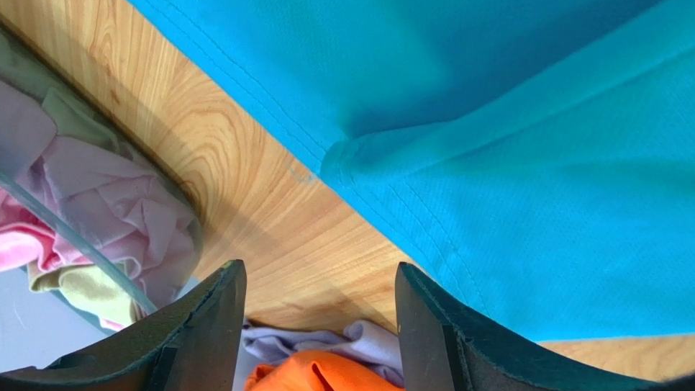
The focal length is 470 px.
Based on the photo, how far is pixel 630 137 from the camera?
0.427ft

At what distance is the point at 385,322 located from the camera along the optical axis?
29.1 cm

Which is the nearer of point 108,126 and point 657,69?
point 657,69

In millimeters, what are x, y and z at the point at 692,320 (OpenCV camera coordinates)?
(120, 43, 166)

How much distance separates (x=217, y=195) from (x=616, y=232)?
0.708ft

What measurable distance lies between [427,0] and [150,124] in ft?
0.63

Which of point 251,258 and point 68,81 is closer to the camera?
point 68,81

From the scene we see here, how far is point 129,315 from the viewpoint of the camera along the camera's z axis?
0.26 meters

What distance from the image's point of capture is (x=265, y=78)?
193mm

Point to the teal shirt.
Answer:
(527,111)

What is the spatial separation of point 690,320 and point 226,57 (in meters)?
0.20

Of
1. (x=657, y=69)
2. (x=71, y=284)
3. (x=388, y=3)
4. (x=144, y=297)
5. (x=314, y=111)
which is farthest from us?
(x=71, y=284)

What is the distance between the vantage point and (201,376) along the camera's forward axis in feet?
0.30

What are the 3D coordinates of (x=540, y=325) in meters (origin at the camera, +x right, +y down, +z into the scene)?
(0.082, 0.056, 0.201)

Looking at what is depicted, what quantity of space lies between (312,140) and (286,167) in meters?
0.03

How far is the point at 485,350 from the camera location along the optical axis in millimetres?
78

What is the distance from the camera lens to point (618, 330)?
18.4 centimetres

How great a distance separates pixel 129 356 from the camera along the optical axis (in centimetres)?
7.0
